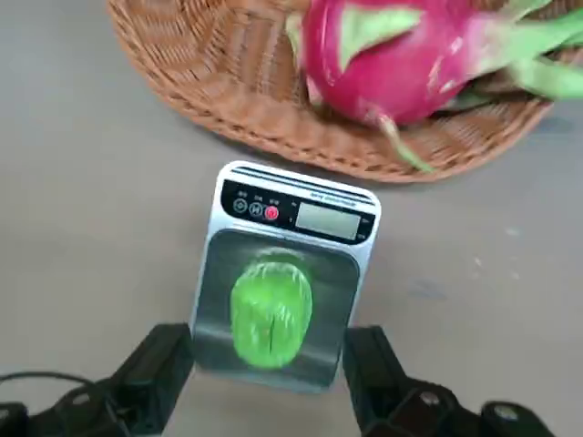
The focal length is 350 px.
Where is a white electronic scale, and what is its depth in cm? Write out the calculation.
Pixel: (211, 314)
Opposite edges: (256, 381), (304, 175)
Size in pixels = √((304 − 256)² + (381 − 175)²) = 212 px
Physical size ≈ 20.0 cm
Distance = focal length × physical size ÷ size in pixels = 350 × 20.0 ÷ 212 = 33.0 cm
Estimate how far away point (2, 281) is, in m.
0.352
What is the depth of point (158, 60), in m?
0.266
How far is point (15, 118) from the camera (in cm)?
32.7
